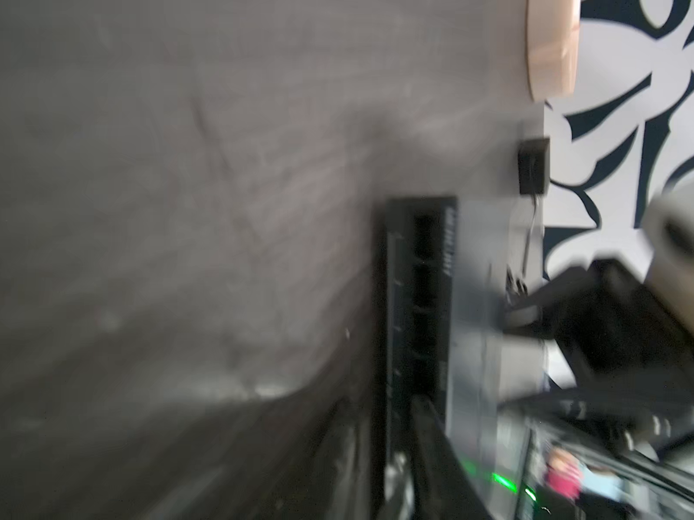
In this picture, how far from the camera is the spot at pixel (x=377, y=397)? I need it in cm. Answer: 11.4 cm.
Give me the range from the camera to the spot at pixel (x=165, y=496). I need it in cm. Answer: 6.2 cm.
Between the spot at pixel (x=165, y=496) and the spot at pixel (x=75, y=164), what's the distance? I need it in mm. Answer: 57 mm.
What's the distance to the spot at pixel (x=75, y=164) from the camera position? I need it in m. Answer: 0.047 m.
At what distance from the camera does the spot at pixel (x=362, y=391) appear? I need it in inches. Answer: 4.2 in.
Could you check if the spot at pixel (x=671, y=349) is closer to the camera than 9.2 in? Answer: Yes.
